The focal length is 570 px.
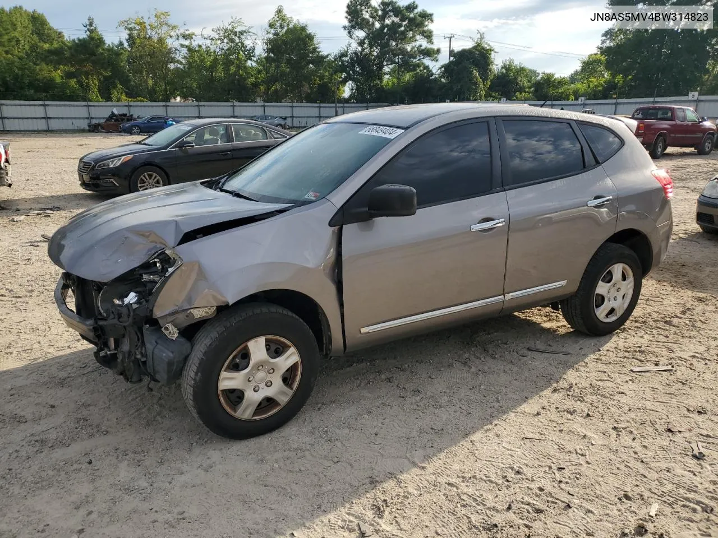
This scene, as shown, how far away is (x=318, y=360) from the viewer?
3.42m

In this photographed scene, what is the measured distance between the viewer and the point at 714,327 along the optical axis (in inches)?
196

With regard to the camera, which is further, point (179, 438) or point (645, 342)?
point (645, 342)

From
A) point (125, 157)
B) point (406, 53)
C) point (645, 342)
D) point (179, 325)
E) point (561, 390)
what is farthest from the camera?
point (406, 53)

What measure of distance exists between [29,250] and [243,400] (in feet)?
18.1

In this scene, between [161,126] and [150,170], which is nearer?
[150,170]

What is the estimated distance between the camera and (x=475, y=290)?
3.91 m

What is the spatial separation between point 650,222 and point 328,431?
3162 mm

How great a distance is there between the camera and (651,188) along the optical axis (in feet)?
15.1

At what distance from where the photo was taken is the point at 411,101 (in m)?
55.4

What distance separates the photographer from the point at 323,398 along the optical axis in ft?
12.4

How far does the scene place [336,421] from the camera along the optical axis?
3490 mm

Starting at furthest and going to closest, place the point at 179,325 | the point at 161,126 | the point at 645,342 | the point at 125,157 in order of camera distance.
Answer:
the point at 161,126 → the point at 125,157 → the point at 645,342 → the point at 179,325

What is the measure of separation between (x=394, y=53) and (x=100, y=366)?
63929 mm

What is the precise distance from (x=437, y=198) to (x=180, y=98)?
63.8 m

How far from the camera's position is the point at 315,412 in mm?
3590

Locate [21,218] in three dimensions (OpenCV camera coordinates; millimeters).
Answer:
(-5456, -819, 9164)

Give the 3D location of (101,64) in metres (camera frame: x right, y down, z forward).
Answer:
(-24.35, -19.31, 53.62)

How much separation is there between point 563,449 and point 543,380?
0.85m

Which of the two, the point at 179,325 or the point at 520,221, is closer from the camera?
the point at 179,325

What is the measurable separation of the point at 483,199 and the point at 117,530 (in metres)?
2.85

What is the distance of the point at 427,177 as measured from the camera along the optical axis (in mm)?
3686

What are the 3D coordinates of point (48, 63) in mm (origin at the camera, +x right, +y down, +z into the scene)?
(-28781, -19057, 52625)
